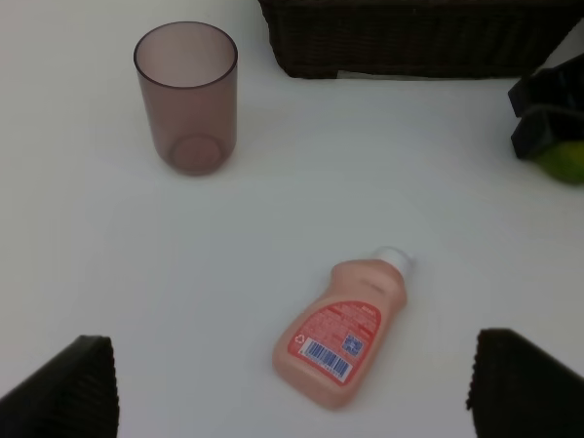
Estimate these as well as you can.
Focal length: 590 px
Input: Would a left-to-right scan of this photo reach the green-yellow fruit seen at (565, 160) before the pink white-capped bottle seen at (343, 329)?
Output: no
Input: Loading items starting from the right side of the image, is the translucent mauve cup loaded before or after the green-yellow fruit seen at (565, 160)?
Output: after
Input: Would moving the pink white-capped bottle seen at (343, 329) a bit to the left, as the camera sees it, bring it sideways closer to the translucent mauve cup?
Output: yes
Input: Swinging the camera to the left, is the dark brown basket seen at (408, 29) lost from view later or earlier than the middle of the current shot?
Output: earlier
